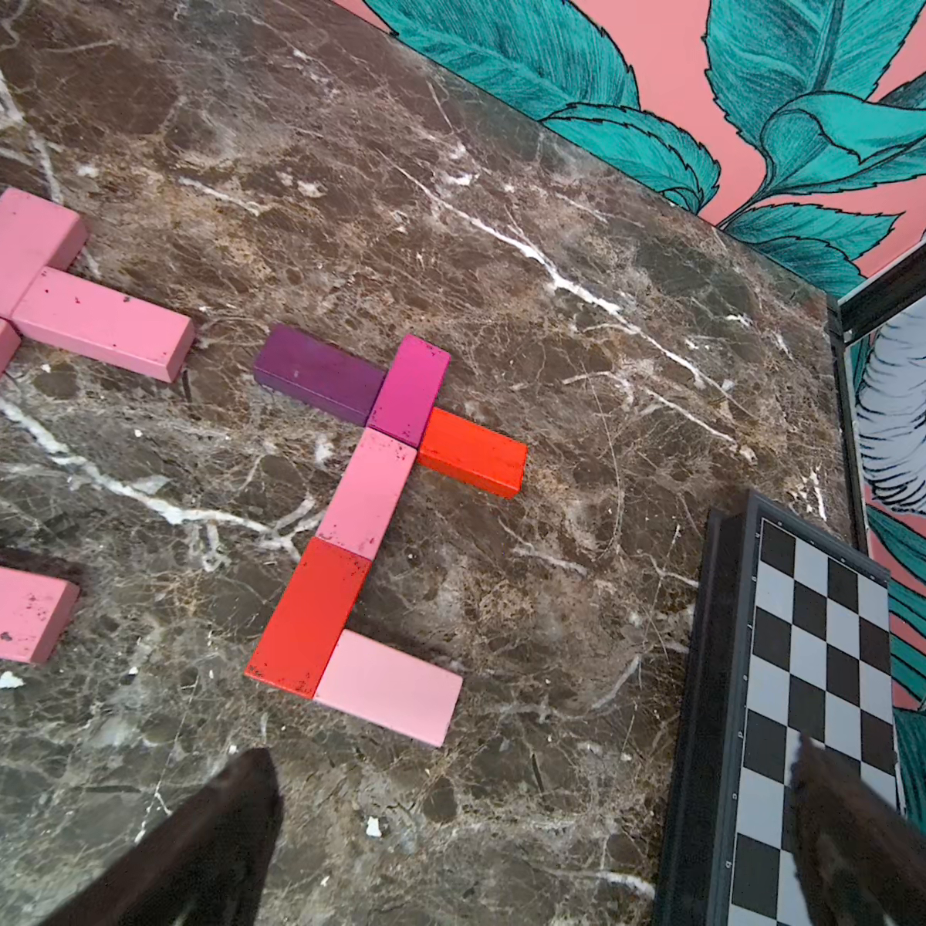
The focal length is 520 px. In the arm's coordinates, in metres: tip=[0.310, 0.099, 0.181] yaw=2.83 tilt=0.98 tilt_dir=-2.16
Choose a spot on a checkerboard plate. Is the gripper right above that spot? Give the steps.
Checkerboard plate: pixel (816, 642)
Spot straight below the gripper: (392, 759)
Gap right in the picture ≈ 0.244 m
Gap up in the picture ≈ 0.061 m
Picture right, in the arm's axes = (cos(yaw), sin(yaw)) = (cos(2.83), sin(2.83)) = (-0.952, 0.307)
Picture up, in the arm's axes = (-sin(yaw), cos(yaw)) = (-0.307, -0.952)
Move = gap right × picture right + gap up × picture up = 0.244 × (-0.952, 0.307) + 0.061 × (-0.307, -0.952) = (-0.251, 0.017) m
Target = tip + move = (0.310, 0.099) + (-0.251, 0.017) = (0.059, 0.116) m
Length of the move = √((-0.251)² + 0.017²) = 0.252 m
Lined up (within 0.02 m)? 0.252 ≥ 0.02, so no
